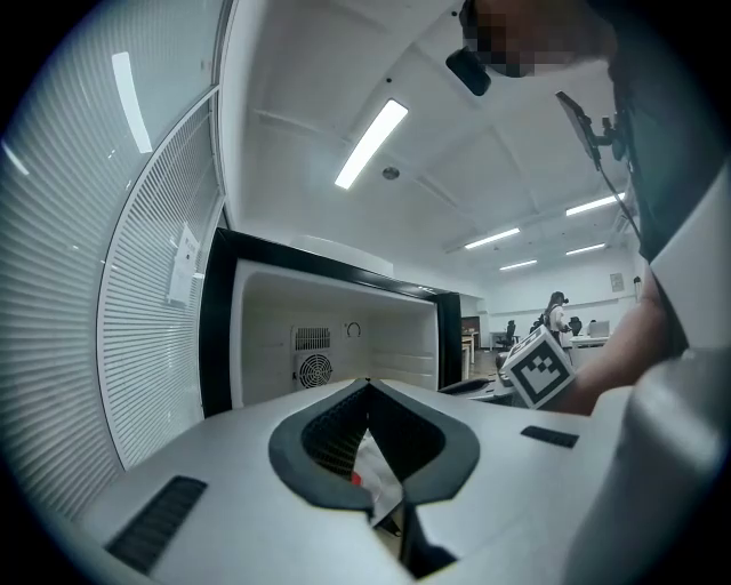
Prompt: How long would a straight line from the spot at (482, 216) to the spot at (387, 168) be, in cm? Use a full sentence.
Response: The Euclidean distance from the spot at (482, 216) to the spot at (387, 168) measures 246.9 cm.

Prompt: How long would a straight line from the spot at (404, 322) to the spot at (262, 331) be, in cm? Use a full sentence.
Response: The Euclidean distance from the spot at (404, 322) to the spot at (262, 331) measures 32.0 cm.

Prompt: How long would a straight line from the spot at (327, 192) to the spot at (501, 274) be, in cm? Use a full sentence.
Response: The Euclidean distance from the spot at (327, 192) to the spot at (501, 274) measures 598.2 cm.

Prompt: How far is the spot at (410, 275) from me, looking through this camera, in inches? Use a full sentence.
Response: From the viewpoint of this photo, the spot at (410, 275) is 158.1 in away.

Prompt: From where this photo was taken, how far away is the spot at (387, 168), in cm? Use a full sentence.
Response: The range from the camera to the spot at (387, 168) is 176.9 cm.

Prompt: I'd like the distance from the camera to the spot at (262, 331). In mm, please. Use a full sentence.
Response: The depth of the spot at (262, 331) is 299 mm.

